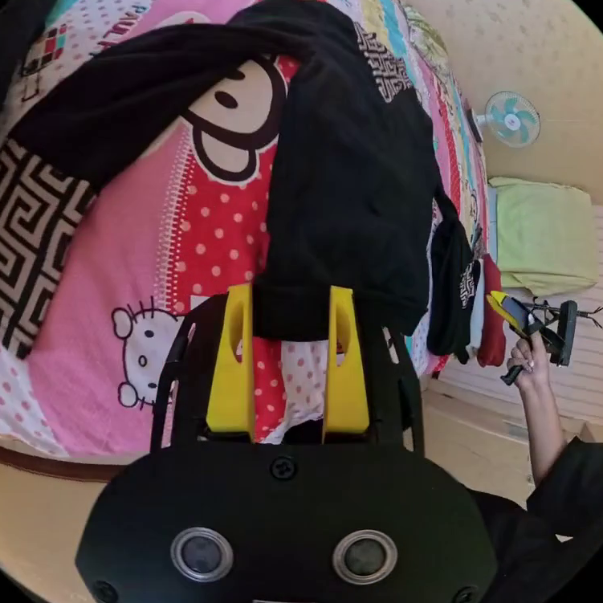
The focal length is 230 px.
does the black long sleeve shirt at x=351, y=180 sit further than 12 cm away from the lens
Answer:
yes
Compare the depth of the point at x=370, y=173 and the point at x=261, y=202. Which is farther?
Answer:
the point at x=370, y=173
How far into the scene is the cartoon-print bed at x=218, y=244, counting from the camera? Report lengths in cm.
Answer:
17.1 cm
Tell me by how much the point at x=445, y=348 is farther from the camera than the point at x=223, y=430. Report lengths in cm.
Answer:
41.8 cm
Give the depth of the point at x=458, y=334 relative to the camera. Report lengths in cm.
Answer:
48.8 cm
Is the gap between the camera and the point at x=250, y=170 smaller than 40 cm?
Answer:
yes
